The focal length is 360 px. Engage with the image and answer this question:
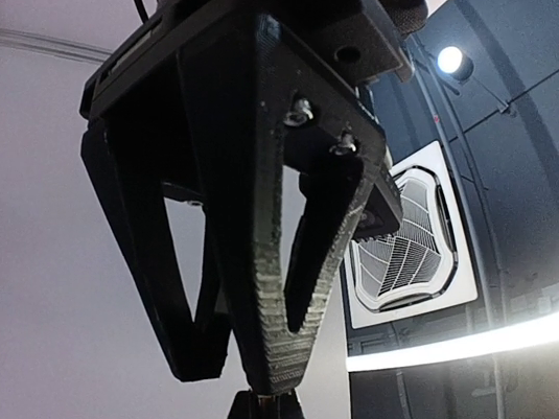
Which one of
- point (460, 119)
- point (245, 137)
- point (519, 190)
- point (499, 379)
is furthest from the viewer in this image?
point (460, 119)

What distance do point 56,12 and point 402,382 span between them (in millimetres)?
2478

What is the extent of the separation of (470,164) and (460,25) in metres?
1.113

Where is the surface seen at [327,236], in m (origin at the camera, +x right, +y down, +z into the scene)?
(0.013, 0.007, 0.094)

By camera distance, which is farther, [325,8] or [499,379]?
[499,379]

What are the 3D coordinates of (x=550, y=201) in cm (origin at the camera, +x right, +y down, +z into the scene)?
(161.8, -6.5, 173.7)

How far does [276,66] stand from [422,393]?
2.386 meters

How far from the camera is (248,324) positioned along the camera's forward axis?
71mm

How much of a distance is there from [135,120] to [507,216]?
7.645 feet

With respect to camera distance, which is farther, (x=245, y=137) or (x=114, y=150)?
(x=114, y=150)

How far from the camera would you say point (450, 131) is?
2236 mm

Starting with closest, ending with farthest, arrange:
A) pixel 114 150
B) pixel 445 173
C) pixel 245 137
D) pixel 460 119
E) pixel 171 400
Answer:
pixel 245 137 → pixel 114 150 → pixel 171 400 → pixel 445 173 → pixel 460 119

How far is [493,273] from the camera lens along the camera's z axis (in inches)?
74.88

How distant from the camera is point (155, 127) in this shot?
0.330ft

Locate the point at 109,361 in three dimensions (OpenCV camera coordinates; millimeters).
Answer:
(-286, 257, 526)

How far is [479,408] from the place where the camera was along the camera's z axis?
65.44 inches

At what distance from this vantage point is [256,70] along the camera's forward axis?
0.202ft

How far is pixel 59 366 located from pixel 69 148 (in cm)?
41.5

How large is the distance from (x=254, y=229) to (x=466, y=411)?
2.318 metres

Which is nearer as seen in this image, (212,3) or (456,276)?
(212,3)

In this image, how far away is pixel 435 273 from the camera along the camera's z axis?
4.024 ft

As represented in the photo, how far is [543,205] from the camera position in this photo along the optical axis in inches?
69.40

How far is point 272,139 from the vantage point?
66 mm
